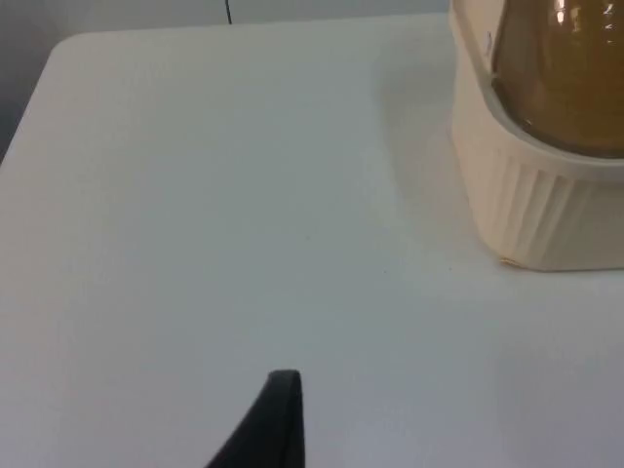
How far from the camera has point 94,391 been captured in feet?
1.42

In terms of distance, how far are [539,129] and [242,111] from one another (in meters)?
0.34

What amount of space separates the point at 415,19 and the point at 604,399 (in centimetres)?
51.1

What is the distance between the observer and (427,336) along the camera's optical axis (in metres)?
0.45

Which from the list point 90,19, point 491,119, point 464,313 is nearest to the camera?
point 491,119

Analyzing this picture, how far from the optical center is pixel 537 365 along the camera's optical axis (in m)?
0.43

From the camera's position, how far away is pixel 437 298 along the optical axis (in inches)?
18.64

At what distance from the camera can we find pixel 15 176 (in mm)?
584

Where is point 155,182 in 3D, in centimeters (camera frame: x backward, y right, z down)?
(-57.2, -15.3, -5.9)

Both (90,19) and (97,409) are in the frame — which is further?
(90,19)

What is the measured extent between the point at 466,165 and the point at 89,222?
0.34m

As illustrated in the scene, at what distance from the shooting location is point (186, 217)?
541mm

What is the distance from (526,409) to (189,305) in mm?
261

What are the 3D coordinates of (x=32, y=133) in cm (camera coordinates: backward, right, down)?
(-62.7, -29.4, -11.6)

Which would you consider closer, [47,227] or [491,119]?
[491,119]

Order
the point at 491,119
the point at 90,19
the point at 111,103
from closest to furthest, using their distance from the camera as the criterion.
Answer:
1. the point at 491,119
2. the point at 111,103
3. the point at 90,19

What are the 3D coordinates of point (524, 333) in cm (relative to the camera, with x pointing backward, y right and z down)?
(-45.0, 15.6, 6.7)

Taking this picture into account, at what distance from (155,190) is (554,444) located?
0.40m

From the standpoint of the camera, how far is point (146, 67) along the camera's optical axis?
69.7cm

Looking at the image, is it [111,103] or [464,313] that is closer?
[464,313]

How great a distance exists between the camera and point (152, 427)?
0.41 meters

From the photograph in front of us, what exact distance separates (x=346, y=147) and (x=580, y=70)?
10.05 inches

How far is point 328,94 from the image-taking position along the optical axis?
65.2 centimetres
